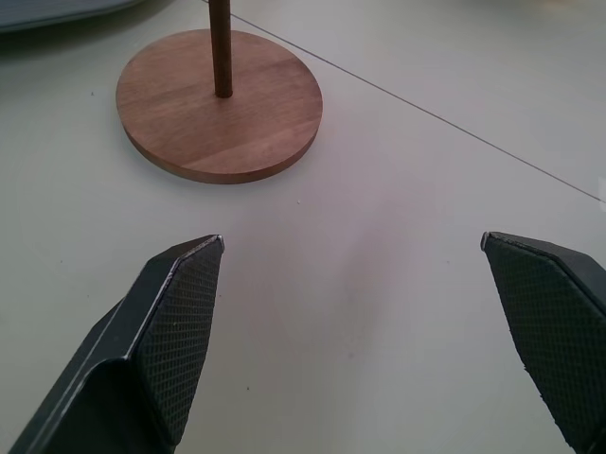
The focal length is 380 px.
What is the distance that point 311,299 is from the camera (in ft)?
0.58

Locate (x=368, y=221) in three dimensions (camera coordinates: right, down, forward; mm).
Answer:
(39, -3, 207)

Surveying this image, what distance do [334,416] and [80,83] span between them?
22.6cm

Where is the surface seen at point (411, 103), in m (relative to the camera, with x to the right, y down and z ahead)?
(0.082, -0.089, 0.269)

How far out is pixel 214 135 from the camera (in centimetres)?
20.8

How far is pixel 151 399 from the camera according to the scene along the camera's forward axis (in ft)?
0.20

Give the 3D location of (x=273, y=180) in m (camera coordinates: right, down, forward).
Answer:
(-0.014, -0.026, 0.208)

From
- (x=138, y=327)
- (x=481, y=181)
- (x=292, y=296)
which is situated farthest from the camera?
(x=481, y=181)

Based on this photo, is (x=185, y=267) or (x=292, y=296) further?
(x=292, y=296)

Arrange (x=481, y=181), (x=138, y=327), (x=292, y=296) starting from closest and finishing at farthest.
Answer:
(x=138, y=327)
(x=292, y=296)
(x=481, y=181)

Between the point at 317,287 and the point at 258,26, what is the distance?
20.8cm

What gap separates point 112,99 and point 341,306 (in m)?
0.17

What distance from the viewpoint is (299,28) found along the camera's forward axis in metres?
0.29

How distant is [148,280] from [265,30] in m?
0.27

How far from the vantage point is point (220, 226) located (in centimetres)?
18.8

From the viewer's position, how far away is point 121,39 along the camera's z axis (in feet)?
0.80

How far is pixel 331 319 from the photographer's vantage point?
17.4 cm

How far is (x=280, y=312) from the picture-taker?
0.17 metres

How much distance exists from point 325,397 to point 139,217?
0.12m

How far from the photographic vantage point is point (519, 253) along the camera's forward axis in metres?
0.08

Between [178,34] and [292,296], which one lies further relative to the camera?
[178,34]

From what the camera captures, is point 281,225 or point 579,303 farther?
point 281,225

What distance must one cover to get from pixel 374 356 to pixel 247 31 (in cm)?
24.1
